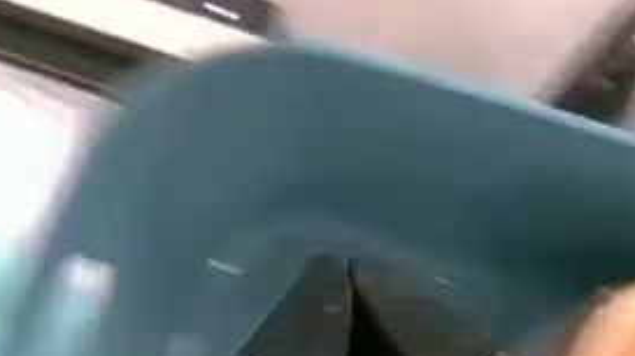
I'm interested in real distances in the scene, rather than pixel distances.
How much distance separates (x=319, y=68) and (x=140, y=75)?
0.440 feet

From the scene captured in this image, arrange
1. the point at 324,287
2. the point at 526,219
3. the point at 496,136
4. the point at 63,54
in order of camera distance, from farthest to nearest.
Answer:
the point at 63,54
the point at 526,219
the point at 496,136
the point at 324,287

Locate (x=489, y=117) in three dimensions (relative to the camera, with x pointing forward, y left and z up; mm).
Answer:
(182, -41, 15)

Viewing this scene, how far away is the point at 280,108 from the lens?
0.655 ft

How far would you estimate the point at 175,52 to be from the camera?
0.952ft

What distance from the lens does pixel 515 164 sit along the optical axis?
0.20 meters

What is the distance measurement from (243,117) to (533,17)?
1.12 m

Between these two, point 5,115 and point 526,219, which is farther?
point 5,115

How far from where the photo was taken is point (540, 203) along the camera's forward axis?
0.21 m

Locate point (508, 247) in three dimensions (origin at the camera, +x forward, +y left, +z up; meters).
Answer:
(0.246, -0.061, -0.022)

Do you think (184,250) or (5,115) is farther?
(5,115)

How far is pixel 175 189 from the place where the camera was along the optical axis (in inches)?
8.73

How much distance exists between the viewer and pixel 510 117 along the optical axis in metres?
0.18

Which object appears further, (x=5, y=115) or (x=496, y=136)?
(x=5, y=115)

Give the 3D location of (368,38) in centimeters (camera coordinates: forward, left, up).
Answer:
(122.6, -8.2, 22.7)

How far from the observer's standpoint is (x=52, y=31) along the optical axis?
296 mm

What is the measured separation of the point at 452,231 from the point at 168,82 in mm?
115

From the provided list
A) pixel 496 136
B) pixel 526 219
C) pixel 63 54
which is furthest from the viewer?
pixel 63 54

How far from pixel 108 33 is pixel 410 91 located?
0.514ft

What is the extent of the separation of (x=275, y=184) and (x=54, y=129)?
103mm

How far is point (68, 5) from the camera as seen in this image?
297 mm

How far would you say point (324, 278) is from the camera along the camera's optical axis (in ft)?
0.31

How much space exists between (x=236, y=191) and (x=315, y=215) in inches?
1.36
